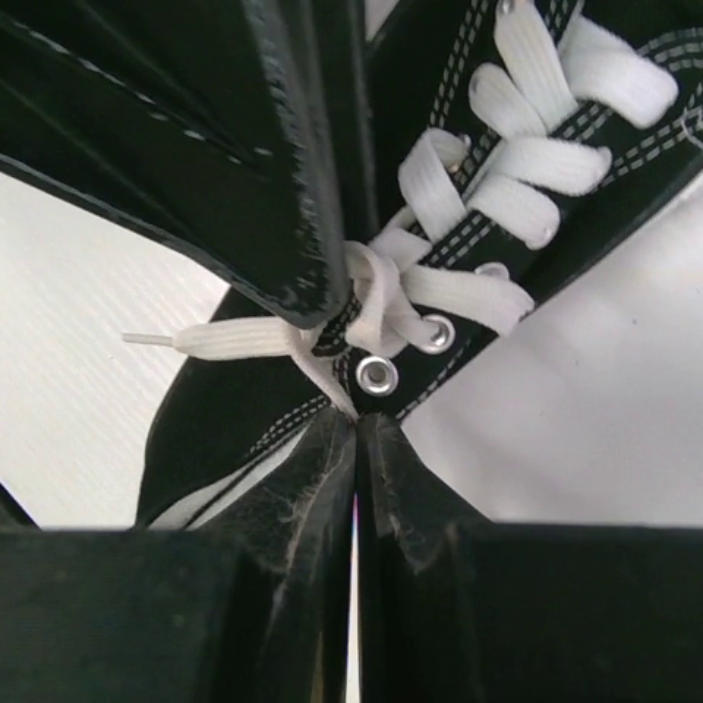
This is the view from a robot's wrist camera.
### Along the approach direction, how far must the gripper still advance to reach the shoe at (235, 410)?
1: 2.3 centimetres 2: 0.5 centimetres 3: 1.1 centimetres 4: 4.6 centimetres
1

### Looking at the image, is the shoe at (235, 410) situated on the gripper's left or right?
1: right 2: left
2

